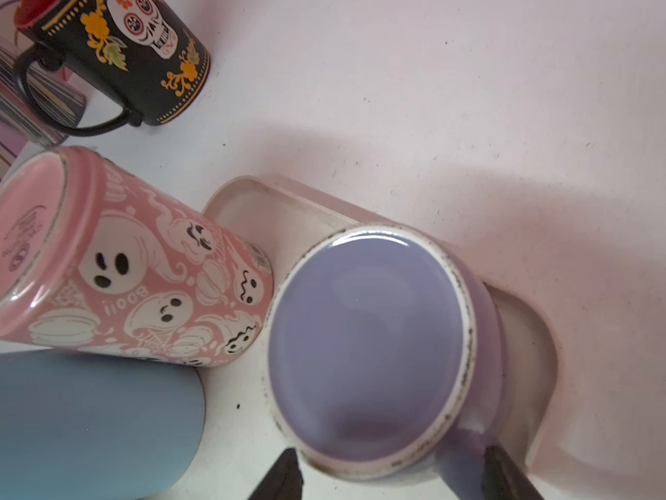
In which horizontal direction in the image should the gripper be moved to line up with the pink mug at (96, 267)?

Left.

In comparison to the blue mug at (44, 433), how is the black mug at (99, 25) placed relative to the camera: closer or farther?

Farther.

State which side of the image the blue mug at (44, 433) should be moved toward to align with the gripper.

Right.

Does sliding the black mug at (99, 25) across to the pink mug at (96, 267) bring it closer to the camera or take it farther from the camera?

Closer.

